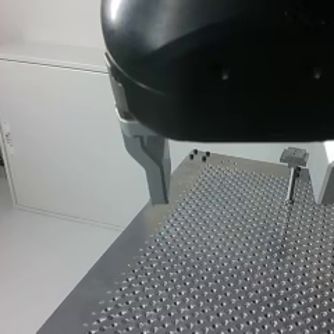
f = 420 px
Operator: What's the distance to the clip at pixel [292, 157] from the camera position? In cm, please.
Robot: 71.3
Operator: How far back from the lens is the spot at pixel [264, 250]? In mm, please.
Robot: 659
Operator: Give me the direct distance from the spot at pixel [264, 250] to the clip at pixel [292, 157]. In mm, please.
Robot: 171
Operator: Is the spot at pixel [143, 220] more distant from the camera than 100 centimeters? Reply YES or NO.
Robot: NO
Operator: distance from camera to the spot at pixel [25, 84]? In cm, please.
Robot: 171.1
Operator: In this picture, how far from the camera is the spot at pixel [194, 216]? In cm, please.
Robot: 75.1
